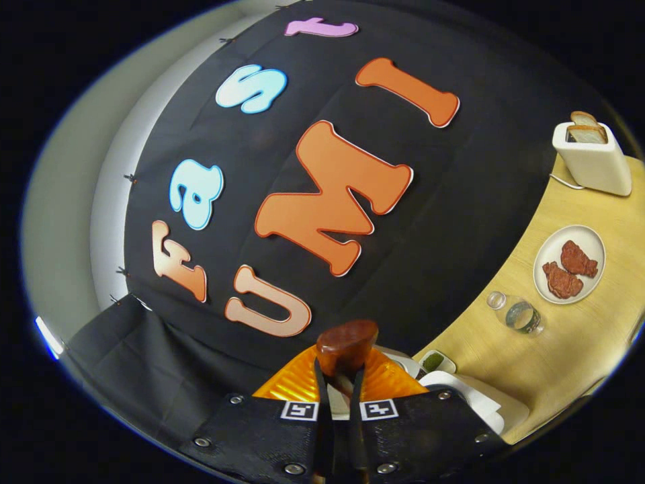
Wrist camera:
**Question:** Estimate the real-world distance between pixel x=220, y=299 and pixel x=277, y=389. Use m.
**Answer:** About 0.737 m.

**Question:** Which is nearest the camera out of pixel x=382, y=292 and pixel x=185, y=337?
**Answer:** Pixel x=382, y=292.

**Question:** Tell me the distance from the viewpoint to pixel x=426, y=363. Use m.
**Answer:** About 0.524 m.

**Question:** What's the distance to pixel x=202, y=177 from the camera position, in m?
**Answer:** About 0.561 m.

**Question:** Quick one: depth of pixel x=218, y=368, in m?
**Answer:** About 0.708 m.

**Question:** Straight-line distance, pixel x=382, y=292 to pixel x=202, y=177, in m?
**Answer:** About 0.676 m.

